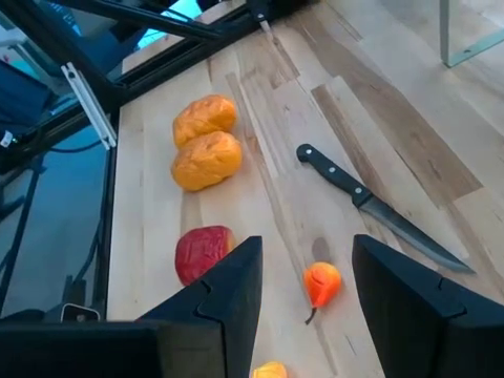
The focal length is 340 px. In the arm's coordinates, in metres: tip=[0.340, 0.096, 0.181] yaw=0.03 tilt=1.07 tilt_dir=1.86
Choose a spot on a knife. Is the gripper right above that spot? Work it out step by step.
Knife: at (365, 201)
Spot straight below the gripper: (407, 358)
Error right in the image ≈ -0.007 m
Error up in the image ≈ 0.136 m
Image right, in the arm's axes = (cos(yaw), sin(yaw)) = (cos(0.03), sin(0.03)) = (1.000, 0.030)
Image up, in the arm's axes = (-sin(yaw), cos(yaw)) = (-0.030, 1.000)
Move = error right × image right + error up × image up = -0.007 × (1.000, 0.030) + 0.136 × (-0.030, 1.000) = (-0.011, 0.136) m
New position = tip + move = (0.340, 0.096) + (-0.011, 0.136) = (0.329, 0.232) m
Length of the move = √((-0.011)² + 0.136²) = 0.136 m
Lined up (within 0.02 m)? 0.136 ≥ 0.02, so no
